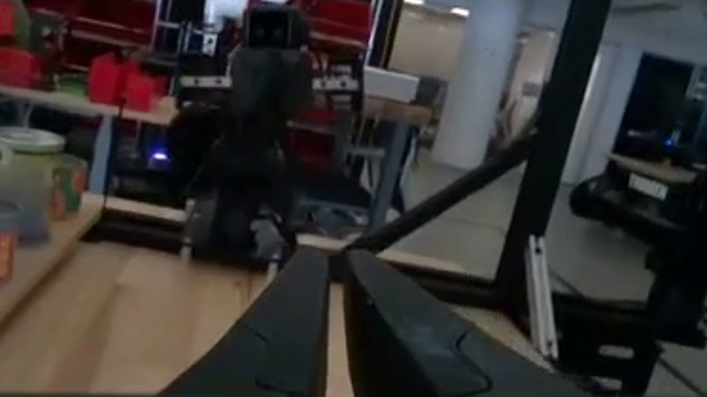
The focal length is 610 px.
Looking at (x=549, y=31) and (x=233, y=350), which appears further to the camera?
(x=549, y=31)

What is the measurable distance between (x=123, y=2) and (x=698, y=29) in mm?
4496

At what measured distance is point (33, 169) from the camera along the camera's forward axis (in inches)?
20.05

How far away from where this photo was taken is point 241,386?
0.060 metres

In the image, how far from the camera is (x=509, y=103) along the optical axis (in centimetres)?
519.1

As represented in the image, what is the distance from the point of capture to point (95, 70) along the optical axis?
2.406m

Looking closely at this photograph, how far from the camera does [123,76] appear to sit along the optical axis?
2386 millimetres

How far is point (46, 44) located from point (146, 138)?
1.046 m

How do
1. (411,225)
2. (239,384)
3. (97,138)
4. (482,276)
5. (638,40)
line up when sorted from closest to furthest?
1. (239,384)
2. (411,225)
3. (482,276)
4. (97,138)
5. (638,40)

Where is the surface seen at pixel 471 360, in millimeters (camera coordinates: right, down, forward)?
(13, 17, 69)

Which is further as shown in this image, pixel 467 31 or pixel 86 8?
pixel 467 31

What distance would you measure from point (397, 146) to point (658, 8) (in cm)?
339.1

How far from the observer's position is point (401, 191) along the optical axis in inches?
119.83

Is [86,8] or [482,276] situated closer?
[482,276]

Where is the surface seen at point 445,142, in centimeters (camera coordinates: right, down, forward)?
(73.8, -46.1, 511.6)

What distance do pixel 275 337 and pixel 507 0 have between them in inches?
213.43

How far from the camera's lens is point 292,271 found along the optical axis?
0.305 feet

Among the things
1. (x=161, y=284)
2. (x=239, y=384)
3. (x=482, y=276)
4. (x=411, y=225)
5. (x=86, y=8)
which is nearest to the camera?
(x=239, y=384)

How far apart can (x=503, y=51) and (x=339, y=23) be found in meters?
1.373

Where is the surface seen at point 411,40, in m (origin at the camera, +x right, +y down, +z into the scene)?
(0.457, -1.282, 4.998)

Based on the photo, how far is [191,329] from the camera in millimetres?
568

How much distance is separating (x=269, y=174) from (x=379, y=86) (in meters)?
1.866

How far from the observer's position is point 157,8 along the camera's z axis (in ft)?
15.090
